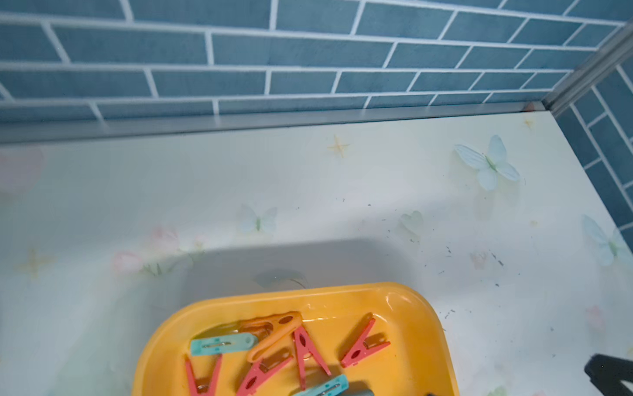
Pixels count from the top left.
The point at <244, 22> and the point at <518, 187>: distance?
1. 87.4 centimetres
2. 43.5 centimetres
2.
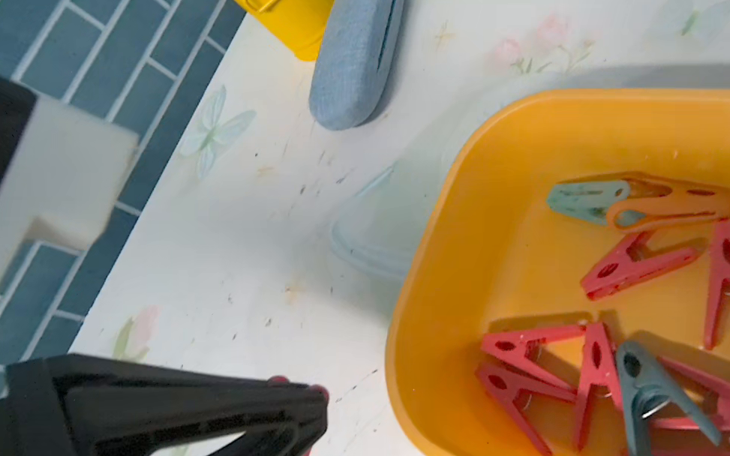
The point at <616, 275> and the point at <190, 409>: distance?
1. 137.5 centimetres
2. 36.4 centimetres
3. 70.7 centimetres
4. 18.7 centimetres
4.
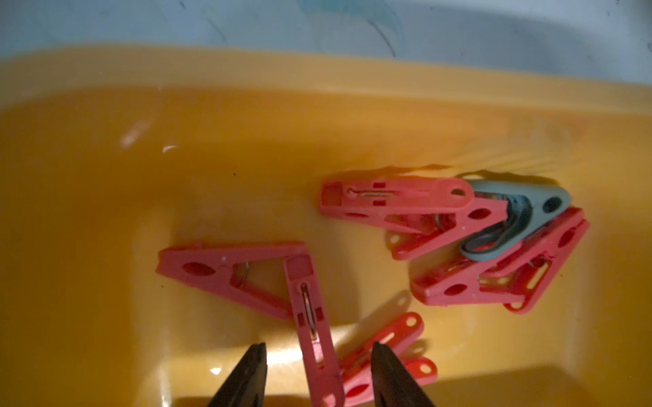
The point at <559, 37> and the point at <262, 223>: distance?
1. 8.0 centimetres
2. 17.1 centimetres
2.
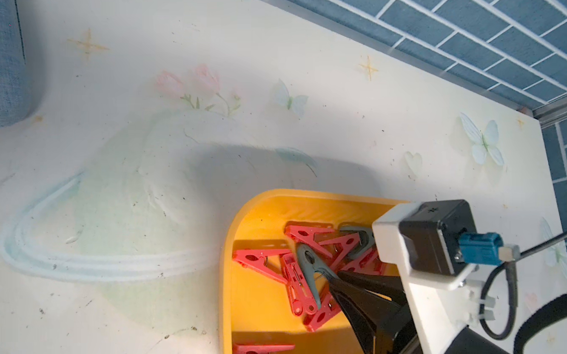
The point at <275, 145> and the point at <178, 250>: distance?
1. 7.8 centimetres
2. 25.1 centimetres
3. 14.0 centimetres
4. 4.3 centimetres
3.
